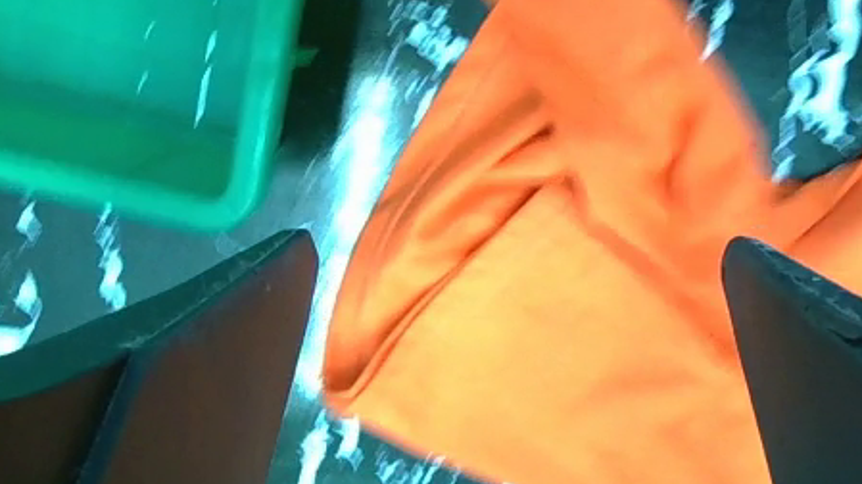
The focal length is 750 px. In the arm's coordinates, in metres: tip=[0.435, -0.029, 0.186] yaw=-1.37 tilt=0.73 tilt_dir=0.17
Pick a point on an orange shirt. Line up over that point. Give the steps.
Orange shirt: at (532, 325)
Where the gripper would land: (510, 152)
Error right in the picture ≈ 0.010 m
Error up in the picture ≈ -0.076 m
Picture right, in the arm's axes = (cos(yaw), sin(yaw)) = (cos(-1.37), sin(-1.37)) = (0.199, -0.980)
Picture up, in the arm's axes = (-sin(yaw), cos(yaw)) = (0.980, 0.199)
Move = error right × picture right + error up × picture up = 0.010 × (0.199, -0.980) + (-0.076) × (0.980, 0.199) = (-0.072, -0.025) m
New position = tip + move = (0.435, -0.029) + (-0.072, -0.025) = (0.363, -0.054) m
Length of the move = √((-0.072)² + (-0.025)²) = 0.076 m
Lined up already (within 0.02 m)? 0.076 ≥ 0.02, so no
